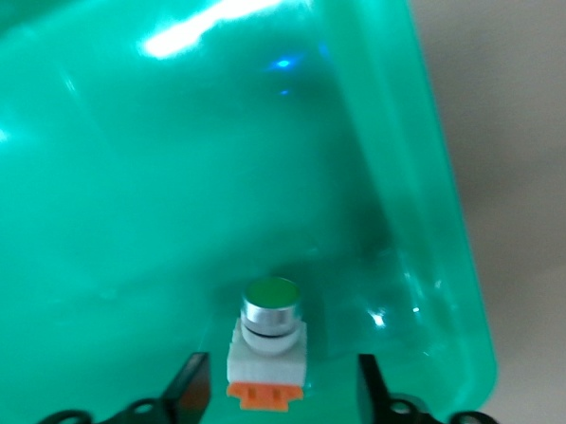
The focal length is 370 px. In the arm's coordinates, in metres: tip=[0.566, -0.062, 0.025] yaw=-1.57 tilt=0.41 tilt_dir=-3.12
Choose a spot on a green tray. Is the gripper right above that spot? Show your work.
Green tray: pixel (196, 147)
Going straight down, the gripper lands at: (283, 359)
Offset right in the image ≈ -0.032 m
Offset up in the image ≈ 0.092 m
Image right, in the arm's axes = (cos(yaw), sin(yaw)) = (cos(-1.57), sin(-1.57)) = (0.001, -1.000)
Image up, in the arm's axes = (-sin(yaw), cos(yaw)) = (1.000, 0.001)
Move = offset right × image right + offset up × image up = -0.032 × (0.001, -1.000) + 0.092 × (1.000, 0.001) = (0.092, 0.032) m
New position = tip + move = (0.566, -0.062) + (0.092, 0.032) = (0.658, -0.030) m
Distance to move = √(0.092² + 0.032²) = 0.097 m
Lined up (within 0.02 m)? 0.097 ≥ 0.02, so no
